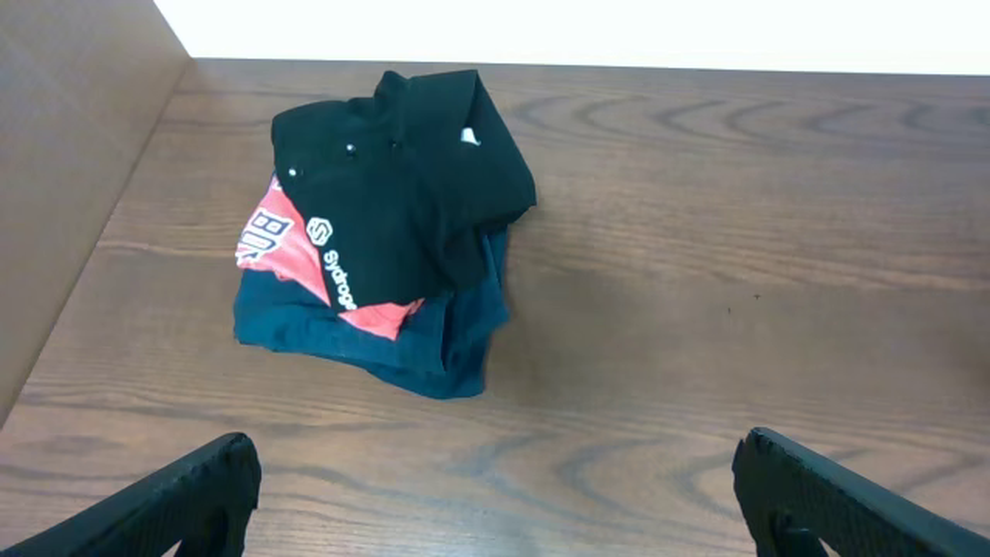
From the fingertips, the distance to the dark fabric at column 430, row 362 comes to 14 inches.
Relative to the gripper, the black fabric at column 413, row 191 is on the left.
Looking through the camera, the black fabric at column 413, row 191 is about 17 inches away.
